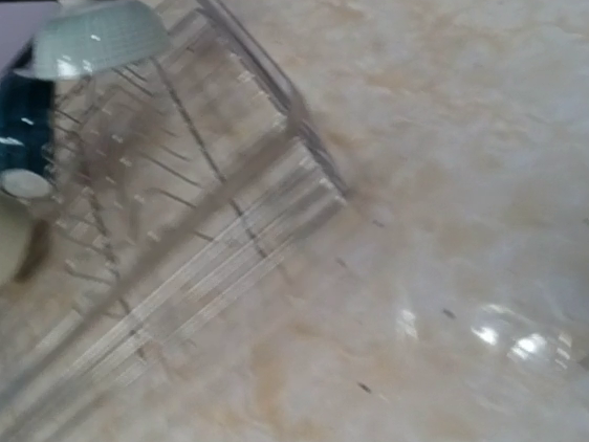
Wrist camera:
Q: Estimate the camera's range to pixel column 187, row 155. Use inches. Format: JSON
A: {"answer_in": 17.2}
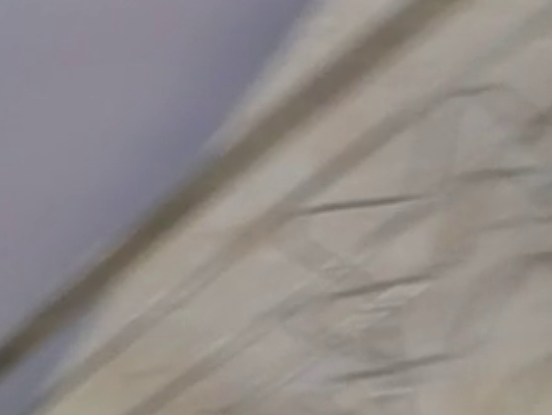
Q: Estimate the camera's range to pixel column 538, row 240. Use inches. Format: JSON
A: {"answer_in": 14.7}
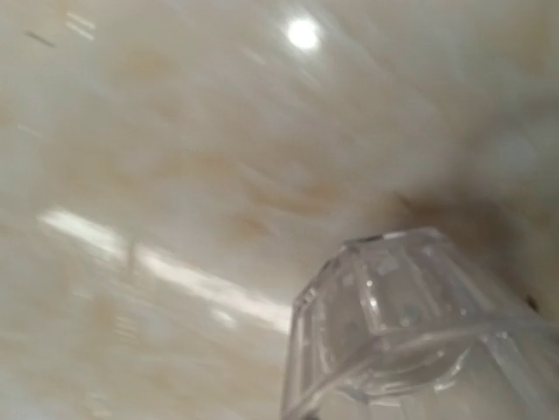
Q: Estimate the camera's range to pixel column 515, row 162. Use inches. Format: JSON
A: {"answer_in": 5.2}
